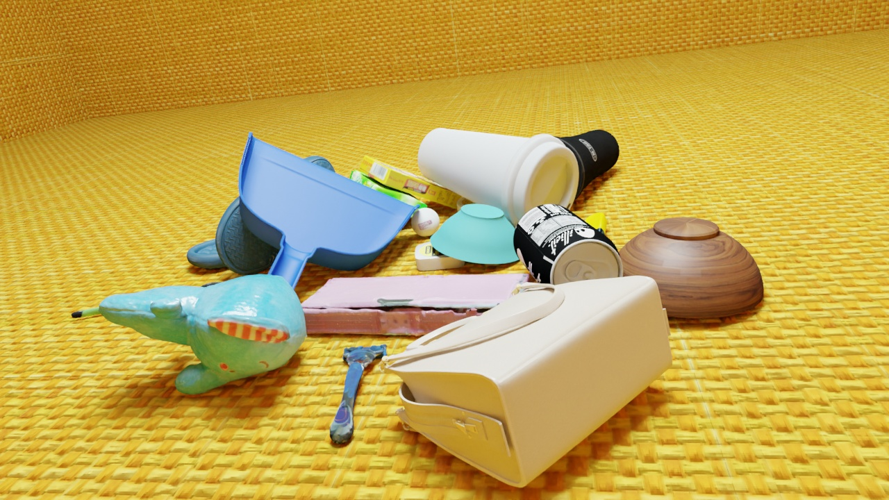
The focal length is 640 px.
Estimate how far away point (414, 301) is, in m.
0.646
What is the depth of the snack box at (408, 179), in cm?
97.4
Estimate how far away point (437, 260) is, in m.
0.800
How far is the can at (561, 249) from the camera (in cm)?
66.2
